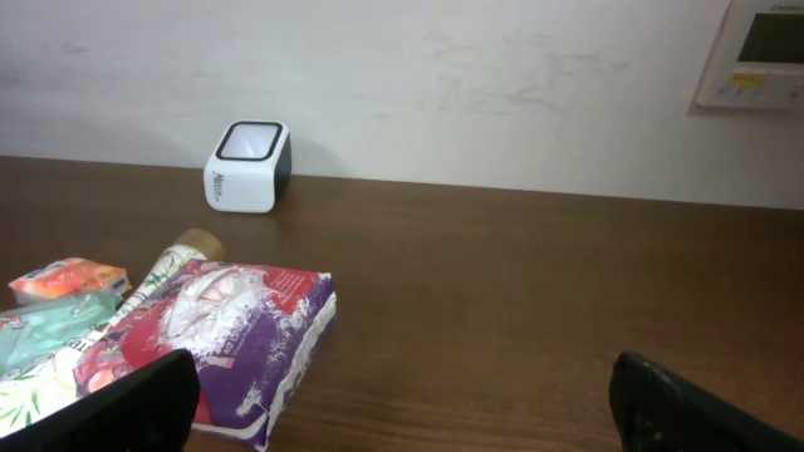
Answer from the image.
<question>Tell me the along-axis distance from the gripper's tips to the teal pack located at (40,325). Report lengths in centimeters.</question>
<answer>15.8 cm</answer>
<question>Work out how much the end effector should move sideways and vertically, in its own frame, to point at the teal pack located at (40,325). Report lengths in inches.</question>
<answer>Left 10.1 in and down 4.5 in</answer>
